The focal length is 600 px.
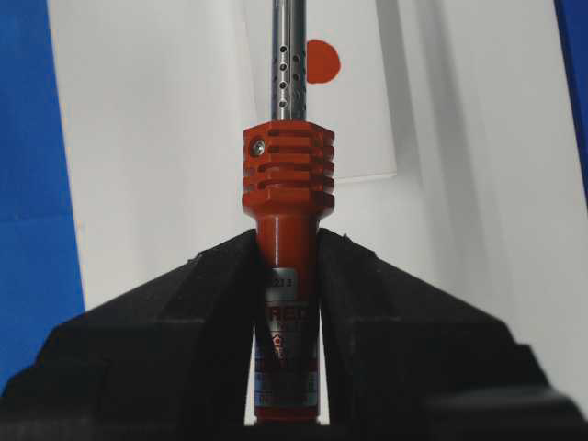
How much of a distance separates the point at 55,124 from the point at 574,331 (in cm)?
24.5

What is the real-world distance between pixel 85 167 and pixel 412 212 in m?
0.14

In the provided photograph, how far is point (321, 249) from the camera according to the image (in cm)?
14.3

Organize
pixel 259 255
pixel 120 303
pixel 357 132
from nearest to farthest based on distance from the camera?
pixel 120 303 → pixel 259 255 → pixel 357 132

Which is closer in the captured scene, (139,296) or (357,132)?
(139,296)

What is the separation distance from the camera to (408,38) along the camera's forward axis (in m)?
0.27

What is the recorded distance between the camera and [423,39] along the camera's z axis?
0.882 ft

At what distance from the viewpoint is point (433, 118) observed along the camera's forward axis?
0.871 ft

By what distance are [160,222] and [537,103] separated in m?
0.17

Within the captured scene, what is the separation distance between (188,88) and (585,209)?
183mm

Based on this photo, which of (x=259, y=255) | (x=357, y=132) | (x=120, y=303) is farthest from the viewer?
(x=357, y=132)

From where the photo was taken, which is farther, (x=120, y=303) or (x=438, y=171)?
(x=438, y=171)

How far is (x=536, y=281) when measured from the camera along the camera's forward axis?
0.850ft

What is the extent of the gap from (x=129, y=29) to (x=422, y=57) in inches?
5.18

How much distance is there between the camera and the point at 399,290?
0.10 m

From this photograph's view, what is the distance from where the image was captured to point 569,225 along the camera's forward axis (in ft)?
0.86

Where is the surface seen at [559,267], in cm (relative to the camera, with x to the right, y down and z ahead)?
(11.7, 1.7, 26.0)

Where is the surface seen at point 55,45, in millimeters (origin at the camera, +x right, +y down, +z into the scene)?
(-104, -81, 265)

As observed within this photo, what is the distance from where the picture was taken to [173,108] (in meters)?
0.26

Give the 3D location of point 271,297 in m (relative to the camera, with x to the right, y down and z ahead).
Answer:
(-0.005, 0.017, 0.145)

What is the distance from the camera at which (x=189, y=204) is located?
0.851ft

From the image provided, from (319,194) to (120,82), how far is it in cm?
15.2

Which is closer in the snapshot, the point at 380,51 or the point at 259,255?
the point at 259,255
